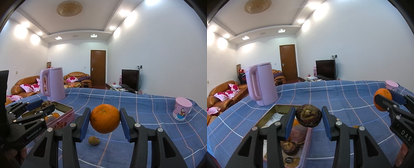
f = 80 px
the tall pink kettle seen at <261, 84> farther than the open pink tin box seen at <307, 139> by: 7.9 in
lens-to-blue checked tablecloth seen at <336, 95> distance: 15.3 in
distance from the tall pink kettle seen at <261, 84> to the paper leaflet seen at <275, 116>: 6.9 in
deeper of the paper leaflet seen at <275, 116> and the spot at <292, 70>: the spot at <292, 70>
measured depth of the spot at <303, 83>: 18.3 in
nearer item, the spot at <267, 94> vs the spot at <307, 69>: the spot at <267, 94>
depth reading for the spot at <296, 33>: 145.5 in
